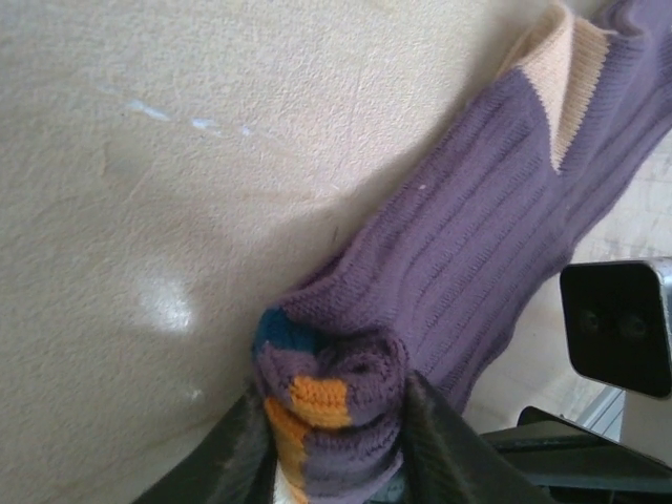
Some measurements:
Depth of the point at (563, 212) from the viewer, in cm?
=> 14.7 centimetres
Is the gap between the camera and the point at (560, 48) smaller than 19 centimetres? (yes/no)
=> yes
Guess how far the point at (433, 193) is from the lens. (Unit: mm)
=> 107 millimetres
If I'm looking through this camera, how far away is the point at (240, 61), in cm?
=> 7.4 centimetres
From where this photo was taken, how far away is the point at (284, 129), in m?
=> 0.083 metres
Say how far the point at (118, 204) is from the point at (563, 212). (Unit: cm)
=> 14.4 centimetres
